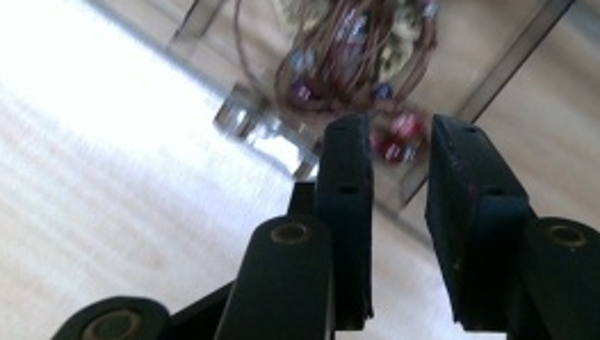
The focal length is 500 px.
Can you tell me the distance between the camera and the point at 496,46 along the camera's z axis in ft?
0.419

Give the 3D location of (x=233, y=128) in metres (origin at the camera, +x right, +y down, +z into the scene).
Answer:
(-0.017, -0.011, 0.130)

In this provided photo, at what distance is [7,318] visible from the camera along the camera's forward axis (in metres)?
0.176

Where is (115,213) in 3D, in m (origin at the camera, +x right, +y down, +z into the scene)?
(-0.056, 0.013, 0.159)

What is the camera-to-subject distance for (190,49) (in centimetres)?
14.2

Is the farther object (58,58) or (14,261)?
(14,261)

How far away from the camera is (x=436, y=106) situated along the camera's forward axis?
0.132 metres

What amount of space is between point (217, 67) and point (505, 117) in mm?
82

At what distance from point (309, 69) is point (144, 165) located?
5.8 cm

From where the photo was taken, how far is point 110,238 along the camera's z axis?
0.162 m

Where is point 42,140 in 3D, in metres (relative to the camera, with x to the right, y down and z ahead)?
(-0.076, -0.009, 0.156)

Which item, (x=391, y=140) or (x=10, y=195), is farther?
(x=10, y=195)

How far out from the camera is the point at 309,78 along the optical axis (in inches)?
5.27

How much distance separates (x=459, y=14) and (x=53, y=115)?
0.120 meters

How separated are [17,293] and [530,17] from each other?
0.178 metres

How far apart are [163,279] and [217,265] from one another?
1.8cm

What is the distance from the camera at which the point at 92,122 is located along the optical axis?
0.499ft

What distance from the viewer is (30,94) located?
0.501 ft

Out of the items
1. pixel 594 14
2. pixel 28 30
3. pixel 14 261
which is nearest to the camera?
pixel 594 14

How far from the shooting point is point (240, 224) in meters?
0.155

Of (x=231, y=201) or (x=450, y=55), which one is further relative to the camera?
(x=231, y=201)

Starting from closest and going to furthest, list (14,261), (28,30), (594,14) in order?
1. (594,14)
2. (28,30)
3. (14,261)

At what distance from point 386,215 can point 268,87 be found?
0.051m
